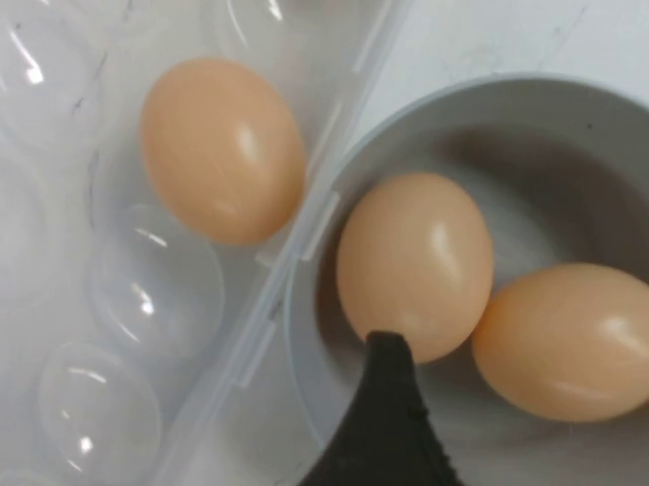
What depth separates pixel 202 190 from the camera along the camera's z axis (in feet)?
0.564

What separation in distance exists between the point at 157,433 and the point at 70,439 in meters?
0.031

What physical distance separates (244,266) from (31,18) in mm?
108

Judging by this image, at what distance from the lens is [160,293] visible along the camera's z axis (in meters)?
0.212

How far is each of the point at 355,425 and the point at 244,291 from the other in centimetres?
13.5

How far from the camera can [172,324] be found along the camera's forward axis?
0.212 metres

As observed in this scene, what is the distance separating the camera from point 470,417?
20.7 centimetres

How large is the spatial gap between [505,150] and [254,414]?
121 mm

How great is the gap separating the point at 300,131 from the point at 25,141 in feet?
0.303

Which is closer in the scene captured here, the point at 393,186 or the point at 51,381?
the point at 393,186

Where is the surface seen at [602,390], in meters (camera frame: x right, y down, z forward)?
(0.072, 0.037, 0.162)

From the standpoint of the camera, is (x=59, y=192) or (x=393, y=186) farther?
(x=59, y=192)

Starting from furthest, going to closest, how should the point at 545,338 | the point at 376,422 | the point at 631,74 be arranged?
the point at 631,74 → the point at 545,338 → the point at 376,422

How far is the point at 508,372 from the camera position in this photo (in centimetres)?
17.3

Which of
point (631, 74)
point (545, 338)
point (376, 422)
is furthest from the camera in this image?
point (631, 74)

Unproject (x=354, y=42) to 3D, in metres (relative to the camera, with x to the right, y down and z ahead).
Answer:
(0.009, -0.068, 0.203)

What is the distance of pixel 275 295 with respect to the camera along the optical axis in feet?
0.690

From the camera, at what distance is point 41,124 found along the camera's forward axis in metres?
0.208

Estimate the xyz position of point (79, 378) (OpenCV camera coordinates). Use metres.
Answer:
(-0.086, 0.045, 0.215)

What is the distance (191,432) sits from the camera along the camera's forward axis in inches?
8.47

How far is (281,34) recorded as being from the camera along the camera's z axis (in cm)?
20.3

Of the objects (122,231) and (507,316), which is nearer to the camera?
(507,316)

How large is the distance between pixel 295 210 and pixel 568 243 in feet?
0.291
